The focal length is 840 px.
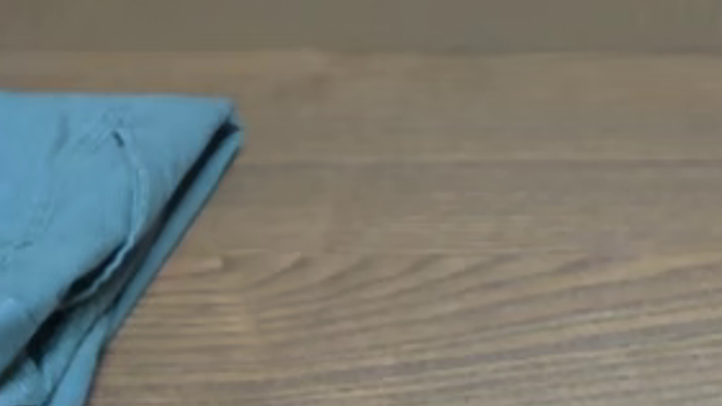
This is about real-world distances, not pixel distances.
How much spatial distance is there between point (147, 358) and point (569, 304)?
0.180m

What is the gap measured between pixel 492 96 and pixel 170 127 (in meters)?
0.217

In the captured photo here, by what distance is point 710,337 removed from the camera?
34.5cm

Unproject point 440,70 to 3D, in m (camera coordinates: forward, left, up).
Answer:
(0.582, -0.057, 0.093)

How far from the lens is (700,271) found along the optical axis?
38.2 centimetres

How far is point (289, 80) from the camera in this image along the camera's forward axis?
57.7 cm

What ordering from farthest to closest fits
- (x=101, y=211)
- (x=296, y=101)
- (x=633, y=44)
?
(x=633, y=44) → (x=296, y=101) → (x=101, y=211)

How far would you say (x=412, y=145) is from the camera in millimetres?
494

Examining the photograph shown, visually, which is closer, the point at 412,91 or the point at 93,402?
the point at 93,402

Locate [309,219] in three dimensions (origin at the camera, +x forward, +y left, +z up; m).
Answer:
(0.433, 0.025, -0.008)

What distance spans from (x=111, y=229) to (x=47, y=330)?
0.159 feet

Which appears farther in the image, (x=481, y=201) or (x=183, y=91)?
(x=183, y=91)

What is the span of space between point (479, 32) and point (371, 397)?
35.0 centimetres

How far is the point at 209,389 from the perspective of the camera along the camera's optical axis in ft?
1.109

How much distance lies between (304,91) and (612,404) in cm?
31.7

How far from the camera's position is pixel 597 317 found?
36.0cm

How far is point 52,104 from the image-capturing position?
455 millimetres

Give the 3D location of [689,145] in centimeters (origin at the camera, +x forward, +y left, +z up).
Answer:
(48.2, -19.8, 3.5)

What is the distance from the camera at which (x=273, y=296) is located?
0.385 metres

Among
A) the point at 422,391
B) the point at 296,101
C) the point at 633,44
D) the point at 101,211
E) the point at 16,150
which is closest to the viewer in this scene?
the point at 422,391

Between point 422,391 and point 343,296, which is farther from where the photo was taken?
point 343,296

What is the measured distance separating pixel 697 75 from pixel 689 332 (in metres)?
0.280

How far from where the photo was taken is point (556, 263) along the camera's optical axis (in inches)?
15.51
